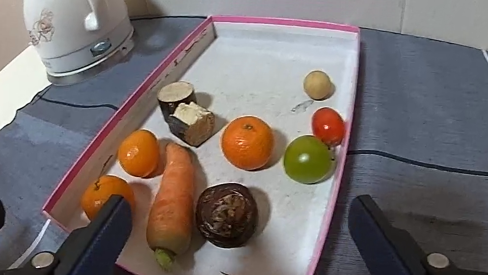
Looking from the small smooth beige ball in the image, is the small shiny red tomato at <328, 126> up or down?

Down.

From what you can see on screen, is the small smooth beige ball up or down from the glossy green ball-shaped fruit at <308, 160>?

Up.

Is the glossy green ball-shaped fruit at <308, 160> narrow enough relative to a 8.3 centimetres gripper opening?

Yes.

